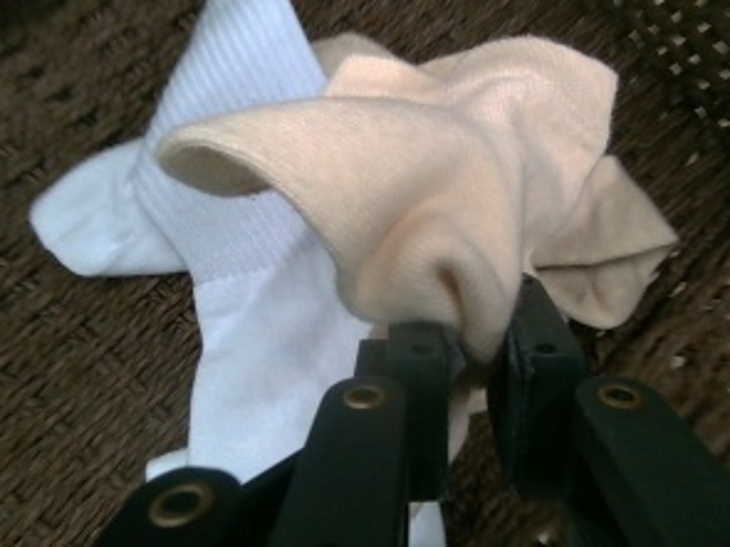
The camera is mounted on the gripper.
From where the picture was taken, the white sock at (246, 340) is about 17.7 cm away.
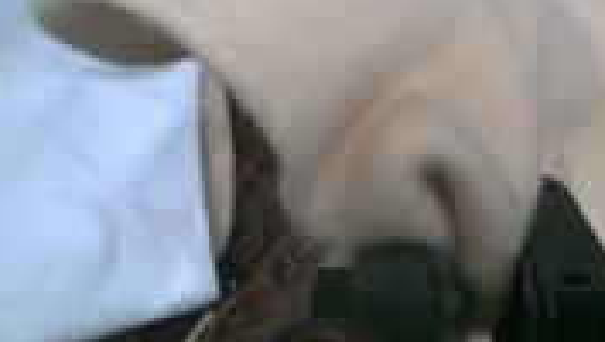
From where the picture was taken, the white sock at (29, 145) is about 25.0 cm away.
